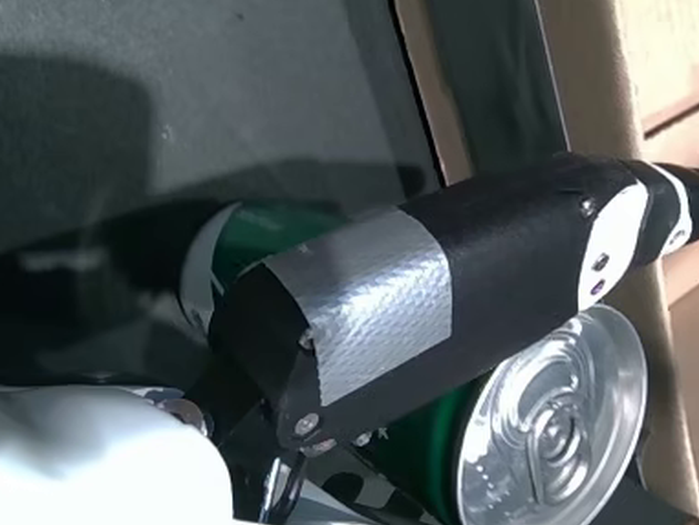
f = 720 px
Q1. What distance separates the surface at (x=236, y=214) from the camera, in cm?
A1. 21.4 centimeters

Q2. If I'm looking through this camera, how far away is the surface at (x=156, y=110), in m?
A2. 0.210 meters

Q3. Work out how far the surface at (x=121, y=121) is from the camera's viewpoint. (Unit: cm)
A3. 20.7 centimeters

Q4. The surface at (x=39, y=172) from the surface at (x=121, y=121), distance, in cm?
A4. 2.6 centimeters

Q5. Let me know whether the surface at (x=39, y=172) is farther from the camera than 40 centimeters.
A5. no

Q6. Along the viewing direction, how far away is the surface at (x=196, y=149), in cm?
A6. 21.8 centimeters

